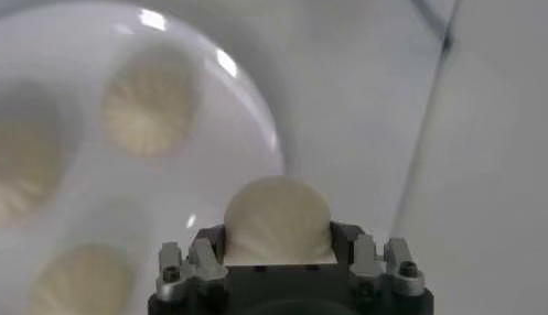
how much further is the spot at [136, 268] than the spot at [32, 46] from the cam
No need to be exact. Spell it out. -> Six centimetres
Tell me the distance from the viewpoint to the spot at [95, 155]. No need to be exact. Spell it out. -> Thirty-three centimetres
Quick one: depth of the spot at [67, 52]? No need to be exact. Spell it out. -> Thirty-one centimetres
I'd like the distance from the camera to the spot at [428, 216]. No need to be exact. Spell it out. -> Forty-nine centimetres
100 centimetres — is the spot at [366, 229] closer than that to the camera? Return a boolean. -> True
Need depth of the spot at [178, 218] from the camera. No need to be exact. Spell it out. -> Thirty-six centimetres
